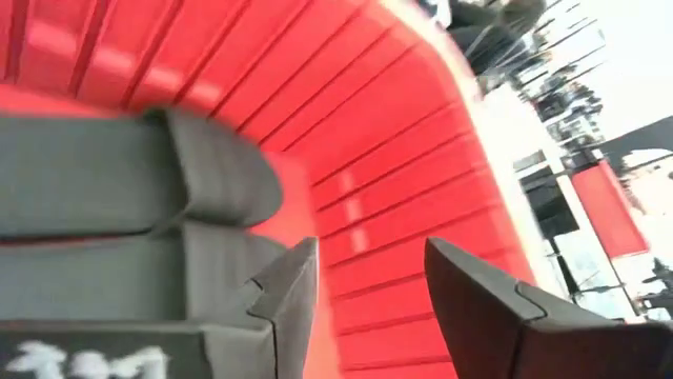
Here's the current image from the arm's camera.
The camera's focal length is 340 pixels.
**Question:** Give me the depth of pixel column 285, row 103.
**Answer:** The camera sees pixel column 285, row 103 at a depth of 316 mm.

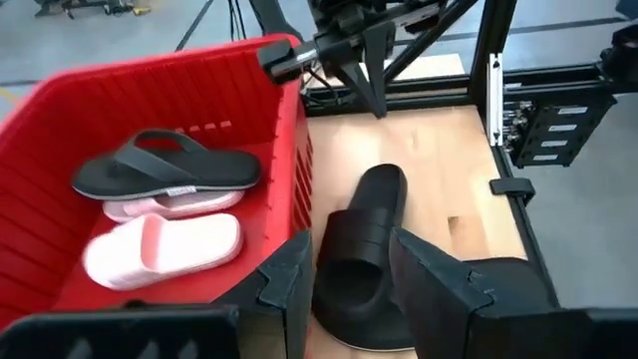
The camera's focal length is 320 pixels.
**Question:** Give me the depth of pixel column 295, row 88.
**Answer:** The camera sees pixel column 295, row 88 at a depth of 407 mm.

